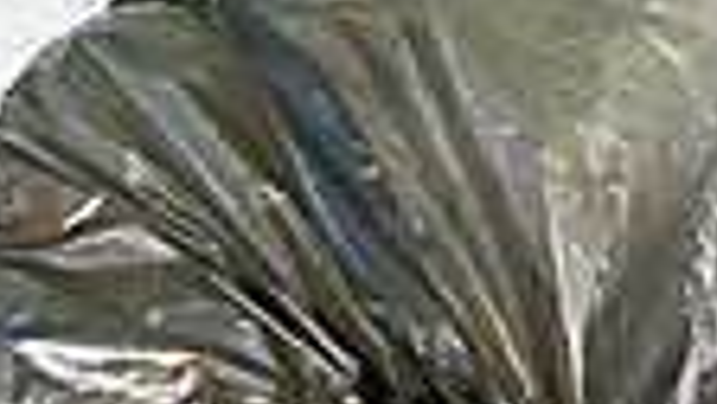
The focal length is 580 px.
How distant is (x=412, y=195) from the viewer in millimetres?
121

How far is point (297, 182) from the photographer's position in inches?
5.20

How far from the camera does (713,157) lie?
12.9 centimetres

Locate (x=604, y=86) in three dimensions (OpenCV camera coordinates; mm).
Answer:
(54, -25, 126)

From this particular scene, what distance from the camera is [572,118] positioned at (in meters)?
0.122

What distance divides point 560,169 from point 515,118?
14 mm

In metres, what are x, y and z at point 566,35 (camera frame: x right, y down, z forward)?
(0.048, -0.038, 0.132)

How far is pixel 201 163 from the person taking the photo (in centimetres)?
13.8

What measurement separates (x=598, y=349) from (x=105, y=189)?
116 millimetres

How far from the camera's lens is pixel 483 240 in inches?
4.61

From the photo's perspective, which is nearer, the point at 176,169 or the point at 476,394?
the point at 476,394

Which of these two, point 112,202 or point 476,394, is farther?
point 112,202

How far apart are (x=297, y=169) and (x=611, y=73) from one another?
73 millimetres

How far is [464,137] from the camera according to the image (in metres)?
0.122

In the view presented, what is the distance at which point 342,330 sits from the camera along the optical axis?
12.5 cm

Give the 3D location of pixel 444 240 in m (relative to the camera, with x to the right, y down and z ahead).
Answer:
(0.018, 0.008, 0.118)

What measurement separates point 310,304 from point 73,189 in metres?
0.065

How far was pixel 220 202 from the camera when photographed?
13.5 centimetres

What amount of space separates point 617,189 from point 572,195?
0.011m

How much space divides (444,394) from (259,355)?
0.040 meters
